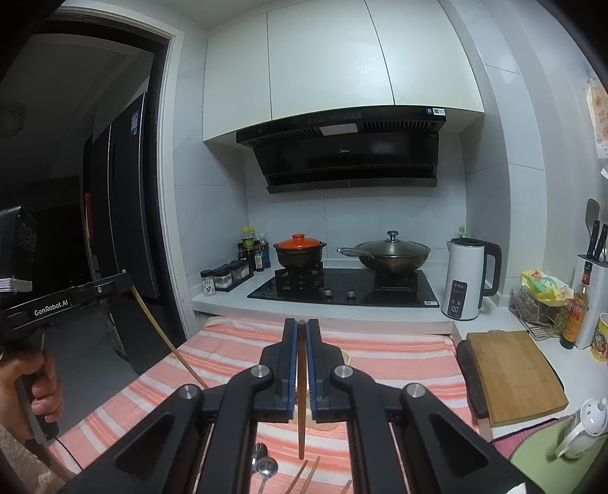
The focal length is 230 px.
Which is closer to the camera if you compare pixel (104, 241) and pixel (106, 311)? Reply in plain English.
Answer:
That's pixel (104, 241).
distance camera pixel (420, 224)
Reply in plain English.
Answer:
110.0 centimeters.
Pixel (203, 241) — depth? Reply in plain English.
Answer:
Somewhere near 104.0 centimeters.
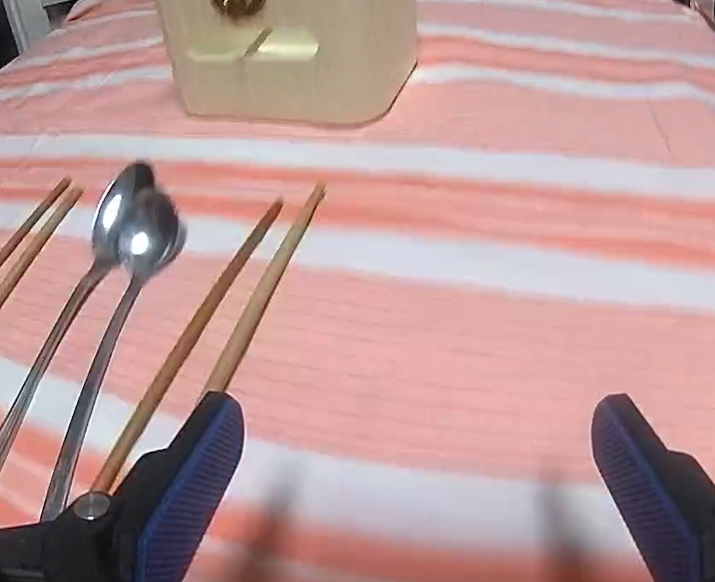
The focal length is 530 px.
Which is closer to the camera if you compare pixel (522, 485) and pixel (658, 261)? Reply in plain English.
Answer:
That's pixel (522, 485).
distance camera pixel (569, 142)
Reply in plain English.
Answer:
28.6 centimeters.
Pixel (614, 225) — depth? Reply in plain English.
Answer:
Somewhere near 23.8 centimeters.
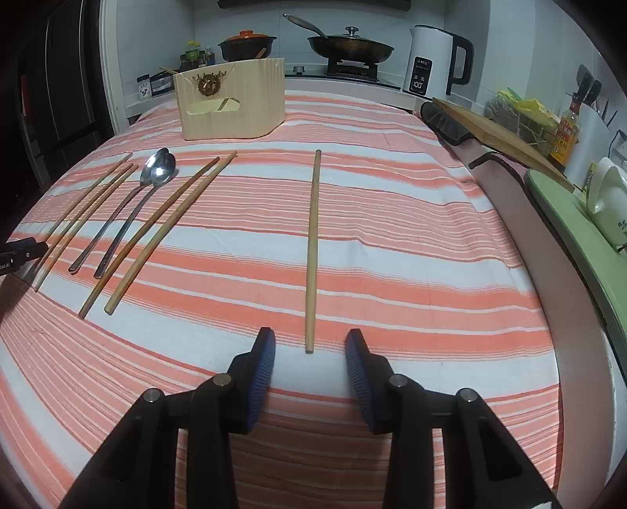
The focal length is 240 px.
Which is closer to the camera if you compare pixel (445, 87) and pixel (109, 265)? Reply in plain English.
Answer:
That's pixel (109, 265).
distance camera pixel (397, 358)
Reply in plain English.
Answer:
11.9 centimeters.
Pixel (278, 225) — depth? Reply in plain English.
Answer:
Somewhere near 18.4 centimeters.
